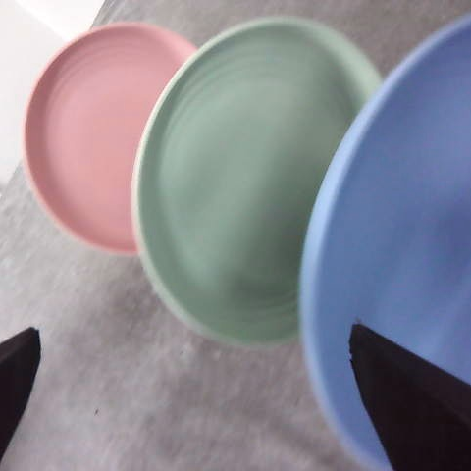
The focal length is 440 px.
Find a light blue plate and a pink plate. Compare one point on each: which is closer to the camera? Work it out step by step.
Light blue plate: at (401, 257), depth: about 19.5 cm
Pink plate: at (94, 97), depth: about 39.3 cm
Comparison: 19.5 < 39.3
Answer: light blue plate
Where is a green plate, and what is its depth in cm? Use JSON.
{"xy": [249, 122], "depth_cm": 27.7}
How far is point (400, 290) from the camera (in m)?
0.200
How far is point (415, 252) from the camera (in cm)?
19.9
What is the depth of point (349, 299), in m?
0.180
